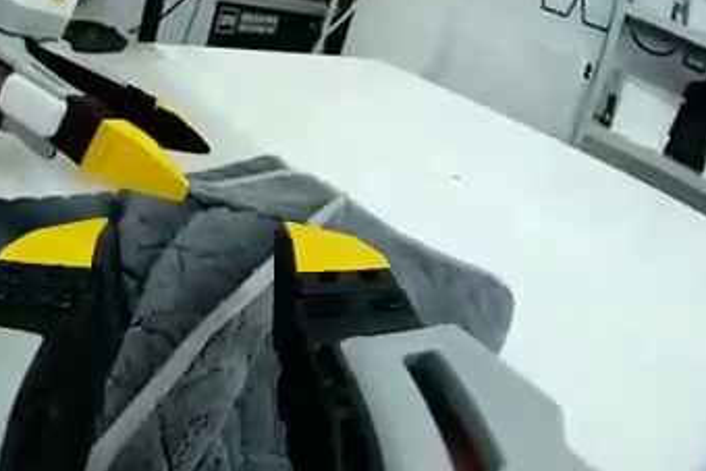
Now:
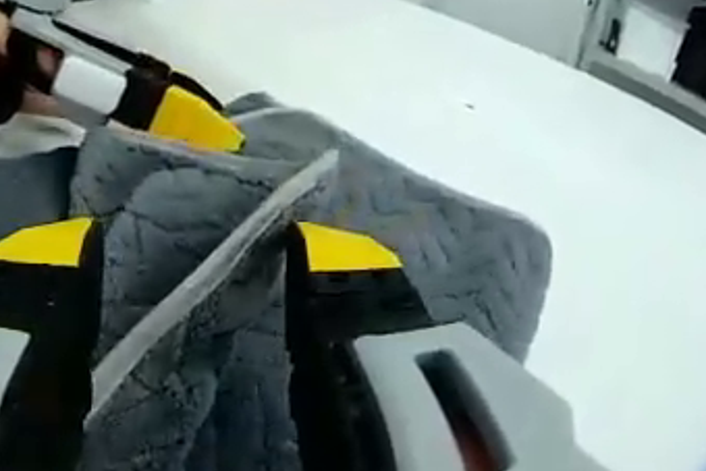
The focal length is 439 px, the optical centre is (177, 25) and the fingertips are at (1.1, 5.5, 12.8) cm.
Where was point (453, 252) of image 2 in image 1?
[427, 298]
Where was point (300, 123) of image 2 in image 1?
[306, 185]
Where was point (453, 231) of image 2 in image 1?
[430, 283]
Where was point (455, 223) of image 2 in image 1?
[433, 276]
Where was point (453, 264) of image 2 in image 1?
[427, 307]
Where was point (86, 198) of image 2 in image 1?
[130, 233]
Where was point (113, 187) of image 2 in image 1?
[154, 226]
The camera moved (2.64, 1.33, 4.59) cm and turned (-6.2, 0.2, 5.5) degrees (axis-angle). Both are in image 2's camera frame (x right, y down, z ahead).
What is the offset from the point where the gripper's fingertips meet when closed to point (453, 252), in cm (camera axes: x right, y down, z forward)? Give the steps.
In image 1: (427, 298)
Lens distortion: too large to triangulate
Estimated depth ≈ 16.4 cm
Right of the camera ≈ 13.7 cm
Down from the camera ≈ 11.2 cm
From the fingertips = (right, down, depth) − fingertips = (13.7, 11.2, 16.4) − (1.1, 5.5, 12.8) = (12.6, 5.7, 3.6) cm
Is that point where the fingertips would close? no
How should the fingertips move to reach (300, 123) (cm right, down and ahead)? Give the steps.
In image 1: (306, 185)
Lens distortion: too large to triangulate
Estimated depth ≈ 27.5 cm
Right of the camera ≈ 8.0 cm
Down from the camera ≈ 6.4 cm
From the fingertips = (right, down, depth) − fingertips = (8.0, 6.4, 27.5) − (1.1, 5.5, 12.8) = (6.9, 0.9, 14.7) cm
Is that point where the fingertips would close? no
